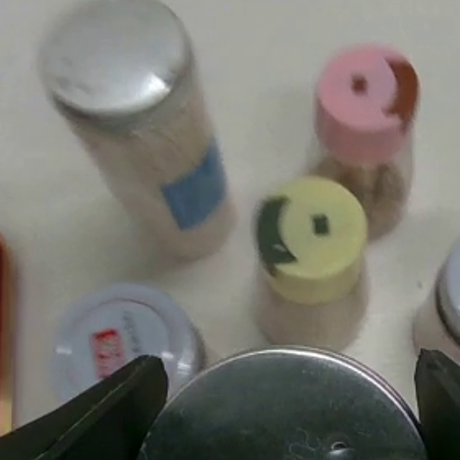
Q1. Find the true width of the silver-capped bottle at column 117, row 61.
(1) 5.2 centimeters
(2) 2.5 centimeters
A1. 1

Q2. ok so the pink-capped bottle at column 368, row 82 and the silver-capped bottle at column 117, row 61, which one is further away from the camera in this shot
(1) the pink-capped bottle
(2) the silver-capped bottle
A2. 1

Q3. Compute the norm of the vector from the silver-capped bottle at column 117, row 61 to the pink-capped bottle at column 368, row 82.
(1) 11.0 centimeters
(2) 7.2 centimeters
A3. 1

